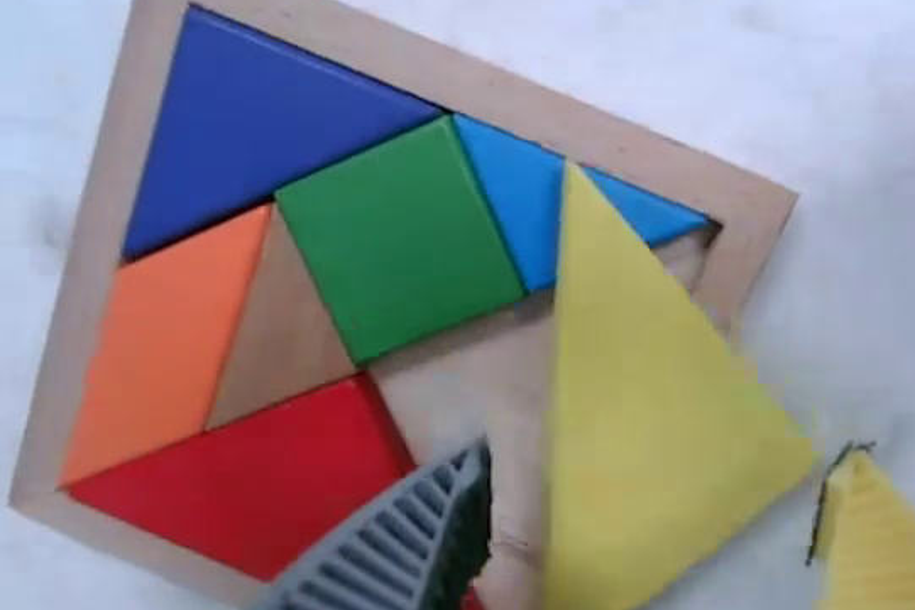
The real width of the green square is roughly 3.3 cm.
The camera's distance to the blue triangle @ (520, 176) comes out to 12.6 cm.
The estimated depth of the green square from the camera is 13.0 cm.
